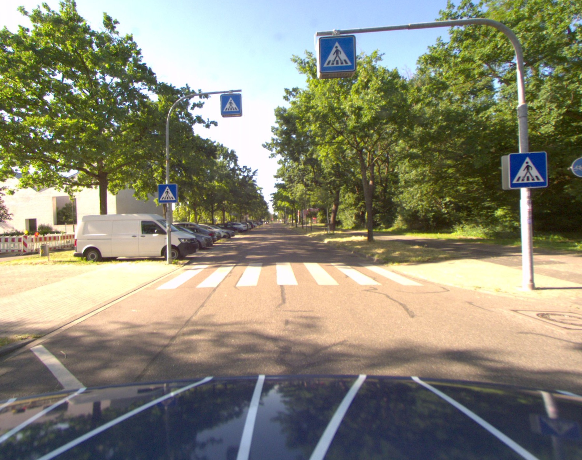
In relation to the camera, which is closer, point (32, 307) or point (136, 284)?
point (32, 307)

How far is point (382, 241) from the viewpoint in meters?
19.3

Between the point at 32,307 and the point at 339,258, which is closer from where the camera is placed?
the point at 32,307

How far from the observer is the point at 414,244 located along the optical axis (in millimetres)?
18116

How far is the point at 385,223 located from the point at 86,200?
4160 centimetres

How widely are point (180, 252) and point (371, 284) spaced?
7.59 meters

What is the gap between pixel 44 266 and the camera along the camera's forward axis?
11252mm

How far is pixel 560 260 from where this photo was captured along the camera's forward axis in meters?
10.9

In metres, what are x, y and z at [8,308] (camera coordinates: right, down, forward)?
(-6.16, 1.70, 5.92)

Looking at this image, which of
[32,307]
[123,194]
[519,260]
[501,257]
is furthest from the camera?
[123,194]

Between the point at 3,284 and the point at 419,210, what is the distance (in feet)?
91.9

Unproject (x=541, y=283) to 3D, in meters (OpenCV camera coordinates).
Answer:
(6.10, 1.30, 8.02)

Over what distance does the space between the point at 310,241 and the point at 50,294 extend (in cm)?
1941

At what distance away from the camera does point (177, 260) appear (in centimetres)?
1202

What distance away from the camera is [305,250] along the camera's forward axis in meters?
17.5

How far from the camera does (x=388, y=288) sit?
301 inches

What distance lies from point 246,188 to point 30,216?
37.7 m

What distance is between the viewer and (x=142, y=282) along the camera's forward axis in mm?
8666

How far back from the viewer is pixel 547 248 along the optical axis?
13.4 metres

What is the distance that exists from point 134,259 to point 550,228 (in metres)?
21.3

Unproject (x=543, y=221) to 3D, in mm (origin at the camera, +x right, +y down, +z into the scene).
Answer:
(13904, -511, 18146)

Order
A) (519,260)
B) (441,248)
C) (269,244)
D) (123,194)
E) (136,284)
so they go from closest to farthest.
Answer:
(136,284)
(519,260)
(441,248)
(269,244)
(123,194)

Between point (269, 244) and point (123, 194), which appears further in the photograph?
point (123, 194)
